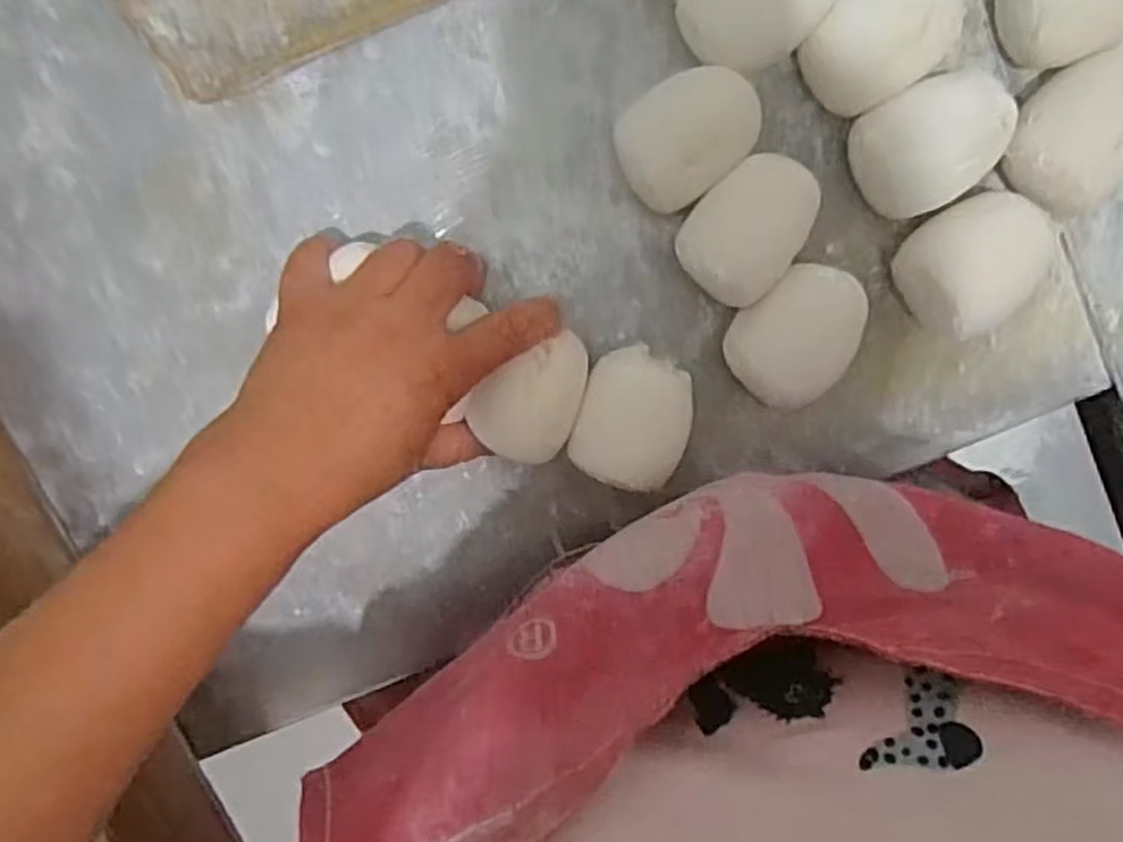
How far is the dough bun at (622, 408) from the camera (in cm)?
38.7
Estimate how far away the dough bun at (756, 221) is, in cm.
37.6
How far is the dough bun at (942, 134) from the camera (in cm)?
36.6
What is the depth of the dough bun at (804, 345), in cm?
38.0
